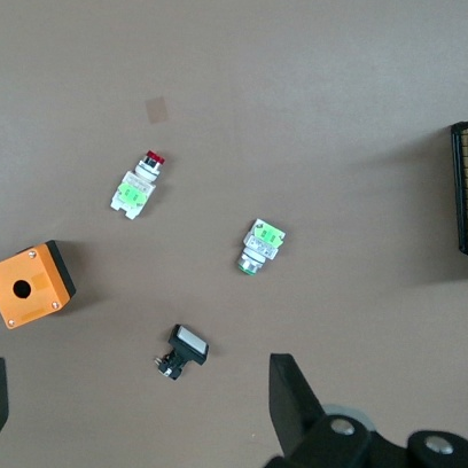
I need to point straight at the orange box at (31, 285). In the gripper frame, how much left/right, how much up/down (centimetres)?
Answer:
Left: 14.6 centimeters, down: 6.7 centimeters
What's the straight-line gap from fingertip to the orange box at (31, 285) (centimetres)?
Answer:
Approx. 37.3 centimeters
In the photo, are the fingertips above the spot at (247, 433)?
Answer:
Yes
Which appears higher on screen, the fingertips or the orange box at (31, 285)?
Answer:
The orange box at (31, 285)
